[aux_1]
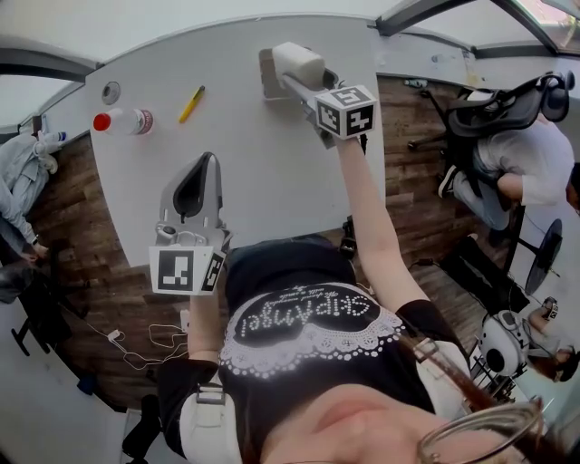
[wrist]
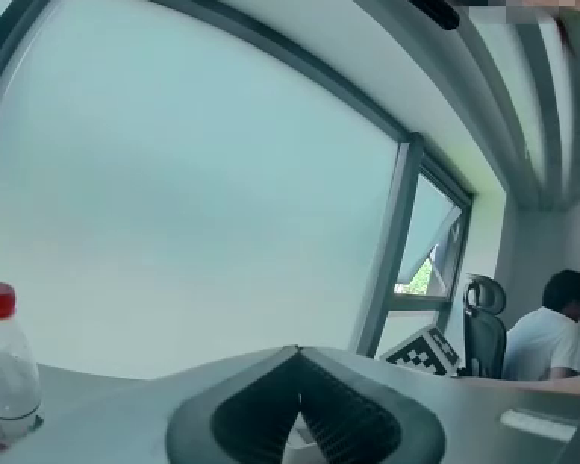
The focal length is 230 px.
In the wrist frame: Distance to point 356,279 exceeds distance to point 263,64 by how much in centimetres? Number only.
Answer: 33.0
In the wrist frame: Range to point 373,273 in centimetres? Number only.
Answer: 110.8
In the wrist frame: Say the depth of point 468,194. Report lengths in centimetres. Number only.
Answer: 147.2
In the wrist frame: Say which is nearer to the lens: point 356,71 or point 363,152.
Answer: point 356,71
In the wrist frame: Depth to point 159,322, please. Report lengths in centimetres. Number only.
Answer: 66.2
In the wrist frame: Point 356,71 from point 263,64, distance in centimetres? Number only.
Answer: 36.6
